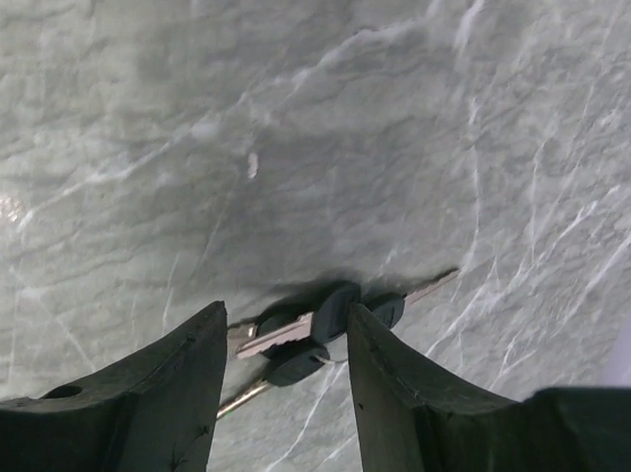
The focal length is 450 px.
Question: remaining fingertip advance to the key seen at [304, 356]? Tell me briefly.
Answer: Roughly 0.005 metres.

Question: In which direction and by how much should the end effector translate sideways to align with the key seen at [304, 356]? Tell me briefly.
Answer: Estimate: 0.007 metres right.

